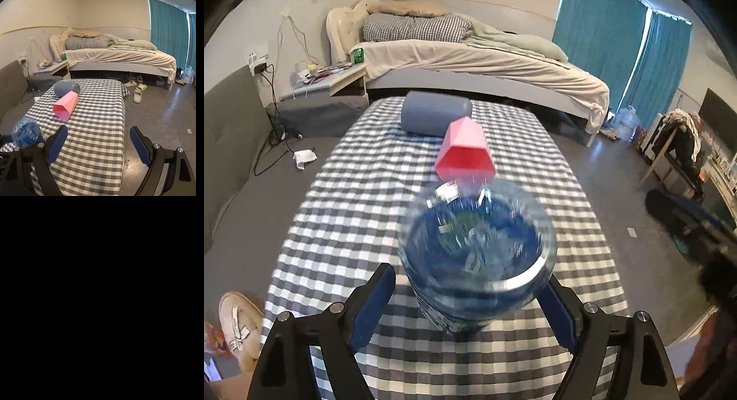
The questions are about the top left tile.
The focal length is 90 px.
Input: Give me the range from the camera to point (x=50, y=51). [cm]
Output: Roughly 137.9 centimeters.
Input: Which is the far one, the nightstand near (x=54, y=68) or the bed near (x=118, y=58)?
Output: The farther one is the bed.
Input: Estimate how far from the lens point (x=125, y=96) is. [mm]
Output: The depth is 535 millimeters.
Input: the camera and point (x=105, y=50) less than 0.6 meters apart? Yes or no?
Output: No
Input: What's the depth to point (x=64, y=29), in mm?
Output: It's about 1598 millimeters away.
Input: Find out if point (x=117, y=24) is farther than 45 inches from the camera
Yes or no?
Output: Yes
